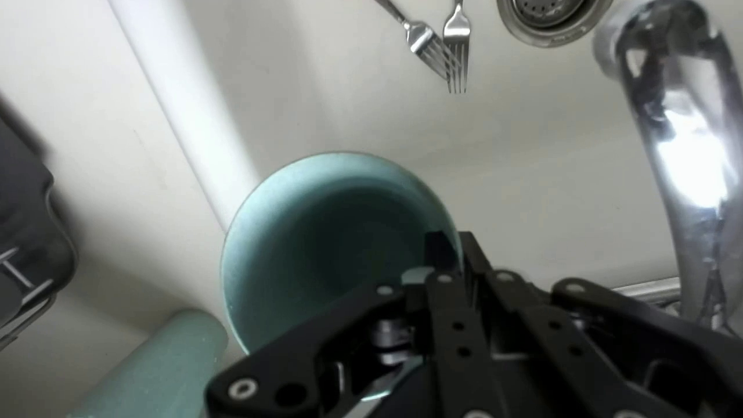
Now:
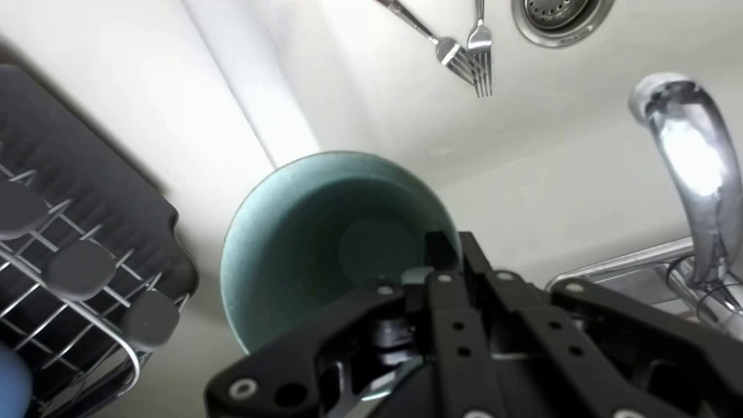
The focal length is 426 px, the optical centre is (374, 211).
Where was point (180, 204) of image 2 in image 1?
[61, 170]
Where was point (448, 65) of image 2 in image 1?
[418, 52]
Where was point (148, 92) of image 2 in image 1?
[24, 24]
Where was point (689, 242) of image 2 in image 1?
[676, 284]
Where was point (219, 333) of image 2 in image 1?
[113, 335]
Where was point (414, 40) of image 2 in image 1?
[383, 21]
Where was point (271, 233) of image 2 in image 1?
moved
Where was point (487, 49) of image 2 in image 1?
[465, 39]
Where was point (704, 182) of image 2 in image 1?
[701, 181]
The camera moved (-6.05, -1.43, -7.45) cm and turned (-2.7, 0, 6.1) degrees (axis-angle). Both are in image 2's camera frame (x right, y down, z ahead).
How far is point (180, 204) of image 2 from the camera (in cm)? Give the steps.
Match in image 1: (61, 170)
Lens distortion: small
With the camera's turn undone = (61, 170) rotated by (2.7, 0, -6.1) degrees = (56, 183)
Parallax in x = 56 - 180 = -124 px
Pixels from centre = 56 - 374 = -318 px
Depth = (focal length * move right - pixels from centre * move ahead) / parallax = (426 * (-6.05) - (-318) * (-7.45)) / (-124) = (-2577.3 - 2369.1) / (-124) = -4946.4 / (-124) = 39.9 cm
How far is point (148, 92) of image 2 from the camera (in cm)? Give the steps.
Match in image 1: (24, 24)
Lens distortion: small
With the camera's turn undone = (24, 24) rotated by (2.7, 0, -6.1) degrees = (-2, 39)
Parallax in x = -2 - 148 = -150 px
Pixels from centre = -2 - 374 = -376 px
Depth = (focal length * move right - pixels from centre * move ahead) / parallax = (426 * (-6.05) - (-376) * (-7.45)) / (-150) = (-2577.3 - 2801.2) / (-150) = -5378.5 / (-150) = 35.9 cm
